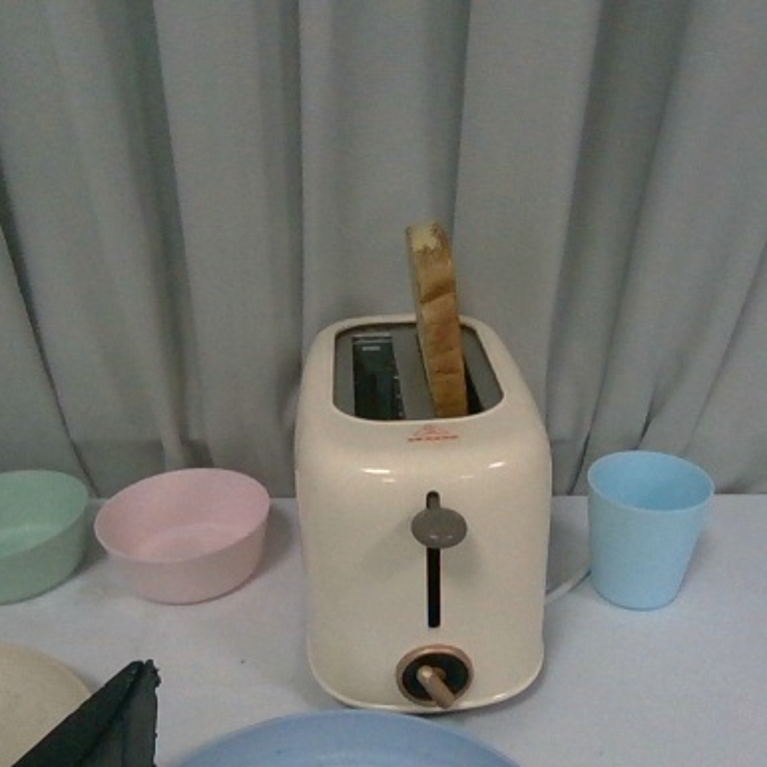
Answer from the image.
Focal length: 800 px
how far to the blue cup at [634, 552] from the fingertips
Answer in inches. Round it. about 16 inches
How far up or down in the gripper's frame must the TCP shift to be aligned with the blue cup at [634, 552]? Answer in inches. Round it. down 8 inches
